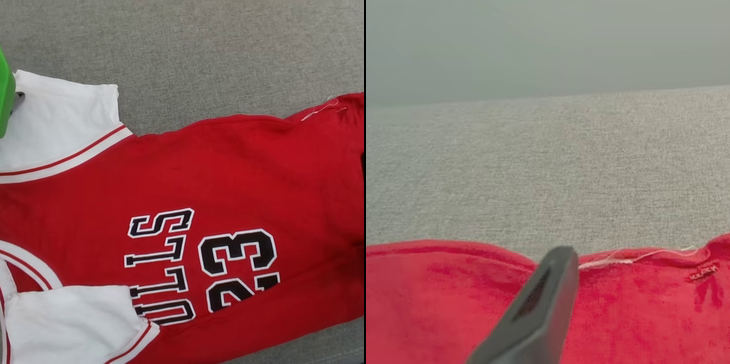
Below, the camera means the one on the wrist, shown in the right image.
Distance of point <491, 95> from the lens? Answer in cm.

66.3 centimeters

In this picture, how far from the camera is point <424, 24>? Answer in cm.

62.5 centimeters

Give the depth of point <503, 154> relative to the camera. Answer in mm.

316 millimeters

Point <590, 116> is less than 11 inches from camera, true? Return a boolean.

false

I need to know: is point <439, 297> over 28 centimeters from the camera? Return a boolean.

false

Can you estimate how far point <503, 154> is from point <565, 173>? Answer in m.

0.052 meters

